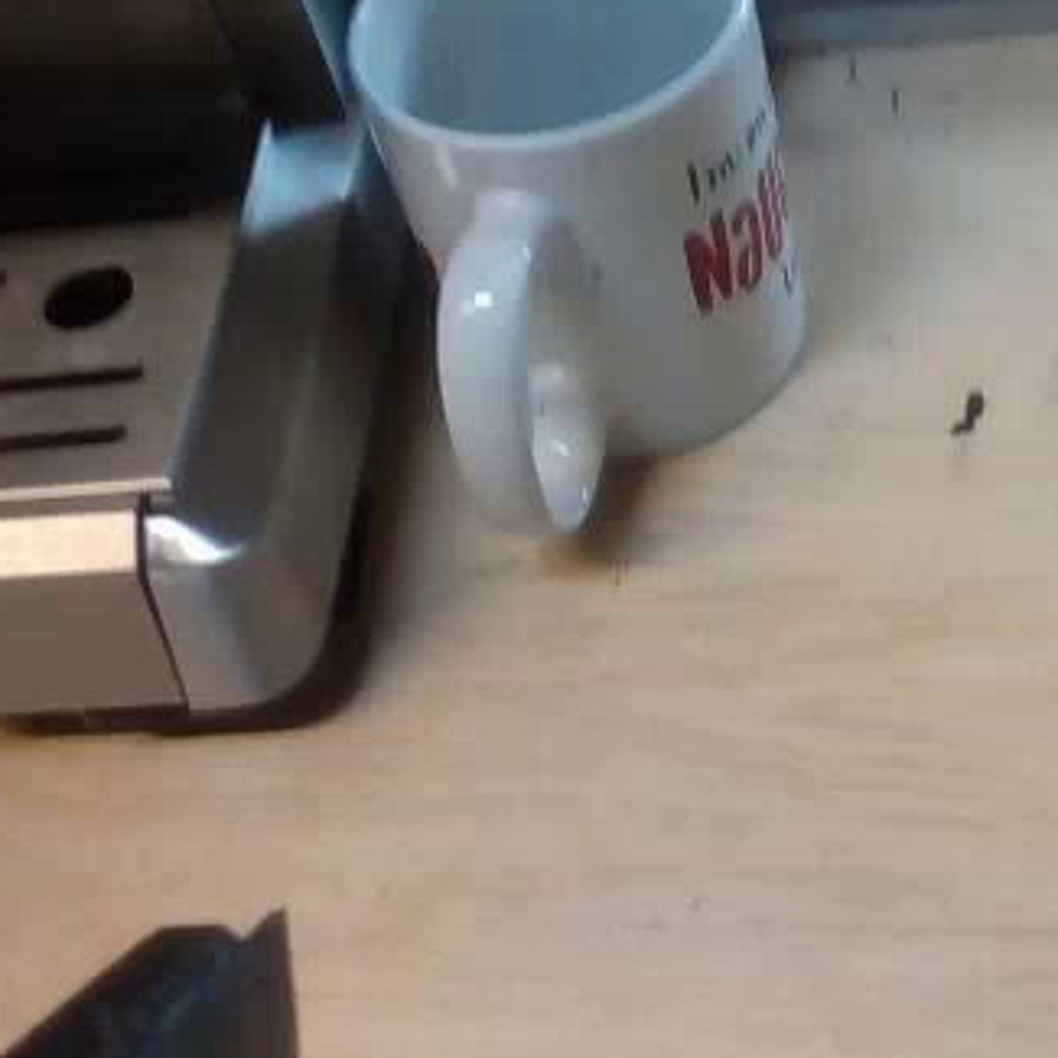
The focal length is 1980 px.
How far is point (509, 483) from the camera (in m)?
0.384
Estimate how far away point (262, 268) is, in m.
0.415
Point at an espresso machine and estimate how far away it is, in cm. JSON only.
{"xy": [76, 232], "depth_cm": 42.5}
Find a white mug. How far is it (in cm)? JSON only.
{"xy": [561, 60], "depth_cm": 43.1}
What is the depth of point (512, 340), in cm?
37.0
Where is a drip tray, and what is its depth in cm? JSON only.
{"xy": [53, 460], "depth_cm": 38.3}
